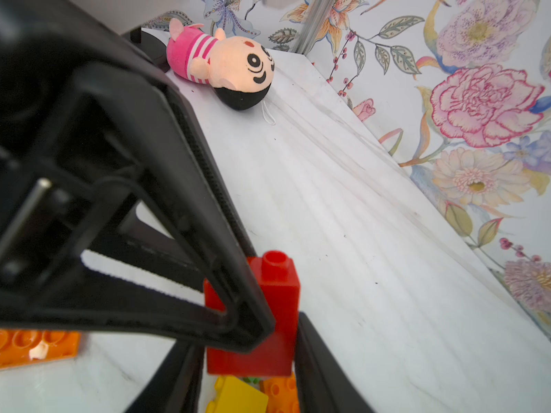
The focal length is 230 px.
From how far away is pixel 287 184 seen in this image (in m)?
0.35

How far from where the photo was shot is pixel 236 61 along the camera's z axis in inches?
12.98

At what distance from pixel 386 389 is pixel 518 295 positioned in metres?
0.40

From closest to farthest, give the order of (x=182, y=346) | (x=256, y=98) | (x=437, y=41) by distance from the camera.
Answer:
(x=182, y=346), (x=256, y=98), (x=437, y=41)

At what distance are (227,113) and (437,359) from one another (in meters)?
0.43

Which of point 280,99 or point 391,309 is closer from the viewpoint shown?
point 391,309

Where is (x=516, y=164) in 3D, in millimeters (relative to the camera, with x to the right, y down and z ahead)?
(411, -69, 451)

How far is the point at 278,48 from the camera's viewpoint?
670 mm

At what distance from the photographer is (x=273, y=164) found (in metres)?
0.36

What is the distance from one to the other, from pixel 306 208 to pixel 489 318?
0.33 m

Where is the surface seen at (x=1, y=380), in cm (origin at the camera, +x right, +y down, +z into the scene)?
(-18.0, 10.7, 13.4)

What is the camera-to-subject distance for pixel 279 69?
1.839 feet

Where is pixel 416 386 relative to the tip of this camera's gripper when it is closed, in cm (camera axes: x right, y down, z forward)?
(16.2, 13.5, 18.3)

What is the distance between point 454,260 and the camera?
450mm

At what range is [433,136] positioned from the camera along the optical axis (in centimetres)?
52.8

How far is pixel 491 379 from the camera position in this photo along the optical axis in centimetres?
33.8

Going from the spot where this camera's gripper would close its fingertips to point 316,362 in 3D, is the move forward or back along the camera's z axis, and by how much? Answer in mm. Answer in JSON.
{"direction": "back", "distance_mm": 25}

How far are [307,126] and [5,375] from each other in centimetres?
48.5

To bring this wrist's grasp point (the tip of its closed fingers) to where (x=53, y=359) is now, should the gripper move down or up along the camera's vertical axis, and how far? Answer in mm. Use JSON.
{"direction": "down", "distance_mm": 52}

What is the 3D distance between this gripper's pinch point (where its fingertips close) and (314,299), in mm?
193

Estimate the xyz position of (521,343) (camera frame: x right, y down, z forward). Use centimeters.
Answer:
(36.7, 19.3, 40.6)

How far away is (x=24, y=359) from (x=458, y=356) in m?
0.45

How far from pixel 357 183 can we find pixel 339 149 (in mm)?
80

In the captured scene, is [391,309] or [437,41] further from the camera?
[437,41]

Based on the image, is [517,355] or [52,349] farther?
[517,355]

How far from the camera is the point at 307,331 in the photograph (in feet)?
0.28

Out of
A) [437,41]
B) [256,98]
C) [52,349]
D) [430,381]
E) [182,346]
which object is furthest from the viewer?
[437,41]
